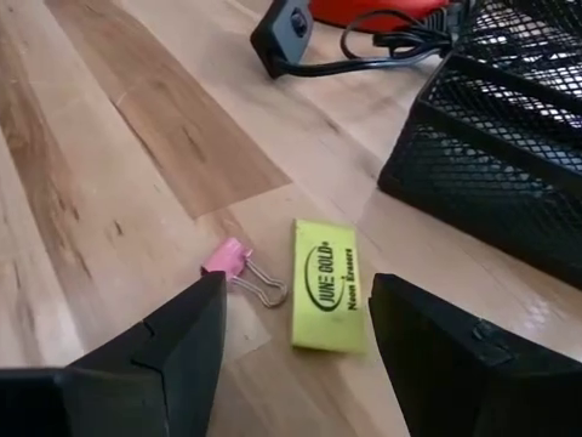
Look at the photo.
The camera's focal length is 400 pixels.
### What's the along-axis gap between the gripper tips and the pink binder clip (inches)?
0.6 in.

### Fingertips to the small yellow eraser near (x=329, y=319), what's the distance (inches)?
0.5 in.

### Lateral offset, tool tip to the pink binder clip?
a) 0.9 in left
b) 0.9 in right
a

